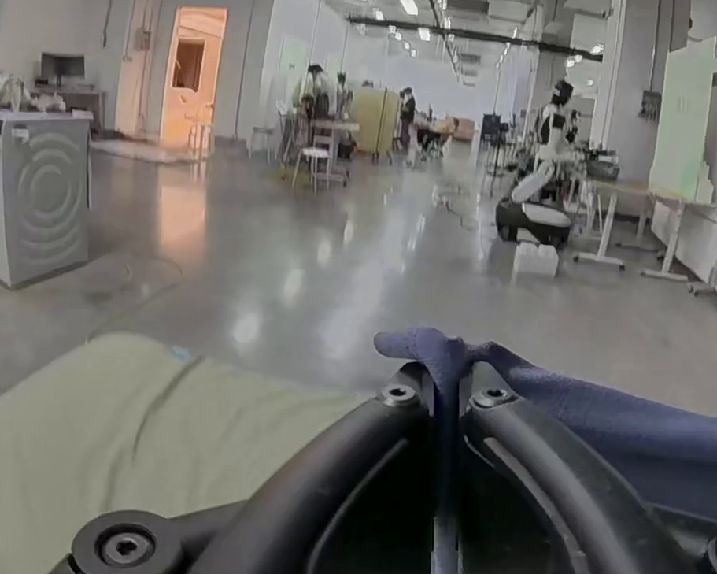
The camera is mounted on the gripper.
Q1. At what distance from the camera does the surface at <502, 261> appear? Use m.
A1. 3.48

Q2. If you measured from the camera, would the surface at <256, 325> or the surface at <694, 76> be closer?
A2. surface at <256, 325>

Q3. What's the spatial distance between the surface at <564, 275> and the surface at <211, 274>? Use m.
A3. 2.54

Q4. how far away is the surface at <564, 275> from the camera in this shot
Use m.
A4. 3.24

